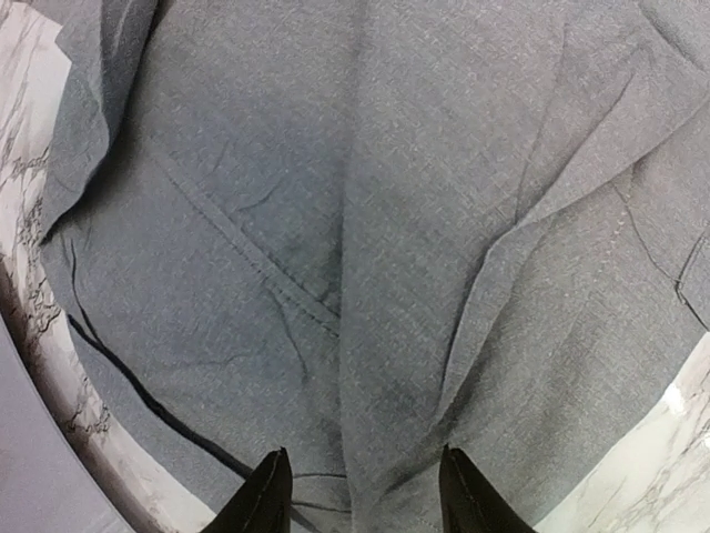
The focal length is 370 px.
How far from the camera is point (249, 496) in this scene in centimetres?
6.8

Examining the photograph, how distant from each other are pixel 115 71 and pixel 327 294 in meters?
0.12

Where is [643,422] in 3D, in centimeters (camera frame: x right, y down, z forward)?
(11.6, 6.1, 11.5)

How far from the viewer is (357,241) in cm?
11.5

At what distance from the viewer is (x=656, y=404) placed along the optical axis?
0.374 ft

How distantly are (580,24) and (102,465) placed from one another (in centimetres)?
34.0

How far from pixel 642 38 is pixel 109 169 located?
22.2cm

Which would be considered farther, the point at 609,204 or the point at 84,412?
the point at 84,412

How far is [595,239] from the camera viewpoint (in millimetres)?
105

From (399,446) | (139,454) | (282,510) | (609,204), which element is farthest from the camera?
(139,454)

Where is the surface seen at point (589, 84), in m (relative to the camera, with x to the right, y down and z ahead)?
(0.075, -0.062, 0.097)

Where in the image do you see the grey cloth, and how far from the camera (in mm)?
(366, 244), 115 mm

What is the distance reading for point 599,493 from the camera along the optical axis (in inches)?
4.84

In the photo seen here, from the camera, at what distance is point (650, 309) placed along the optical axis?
0.336ft

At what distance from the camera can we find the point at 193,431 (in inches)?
5.72

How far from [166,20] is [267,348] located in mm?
150

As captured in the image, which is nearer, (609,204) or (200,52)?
(609,204)

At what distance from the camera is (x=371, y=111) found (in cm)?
11.9
